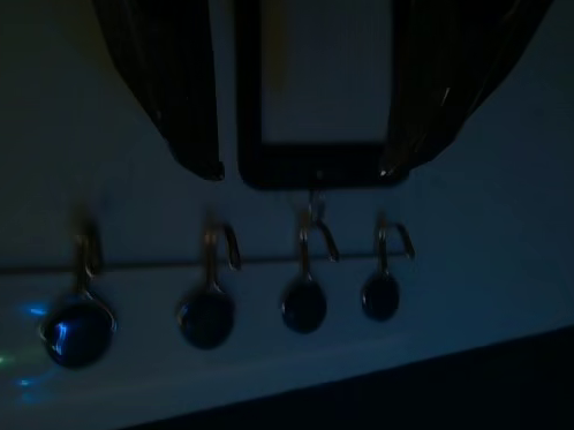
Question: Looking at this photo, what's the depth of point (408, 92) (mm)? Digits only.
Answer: 93

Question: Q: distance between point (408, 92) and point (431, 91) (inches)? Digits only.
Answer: 0.4

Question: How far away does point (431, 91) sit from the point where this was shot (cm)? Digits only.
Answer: 8.4

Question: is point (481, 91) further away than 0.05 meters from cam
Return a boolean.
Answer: true

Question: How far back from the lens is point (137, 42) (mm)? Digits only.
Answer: 69

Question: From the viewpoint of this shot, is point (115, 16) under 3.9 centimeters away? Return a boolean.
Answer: false

